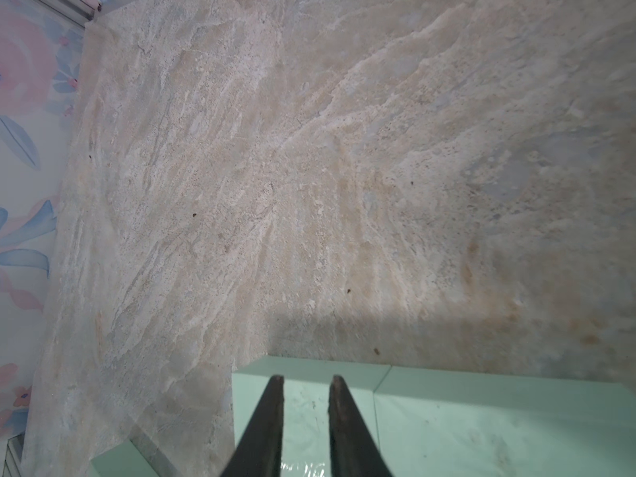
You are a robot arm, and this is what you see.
[request] Looking at this photo, what's the depth of the spot at column 84, row 205 (meters)? Format: JSON
[reply] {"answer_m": 0.377}
[request] From where the camera sits, does the spot at column 332, row 63 lie nearer than the spot at column 607, row 242? Format: JSON
[reply] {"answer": false}
[request] Nearer to camera: the spot at column 384, row 172, or the spot at column 0, row 232? Format: JSON
[reply] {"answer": "spot at column 384, row 172"}
[request] is the spot at column 411, row 86 behind the spot at column 547, row 456 depth-wise
Format: JSON
[reply] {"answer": true}
[request] I'd like to know the distance between the spot at column 607, row 242 and the spot at column 84, row 205. Give it in meters. Format: JSON
[reply] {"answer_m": 0.534}
[request] what is distance between the spot at column 384, row 172 and the spot at column 0, row 232
Give it in meters. Format: JSON
[reply] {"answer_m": 0.630}
[request] I'd like to know the distance between the spot at column 332, row 63 and the spot at column 411, row 86. Give it in meters. Format: JSON
[reply] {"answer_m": 0.061}
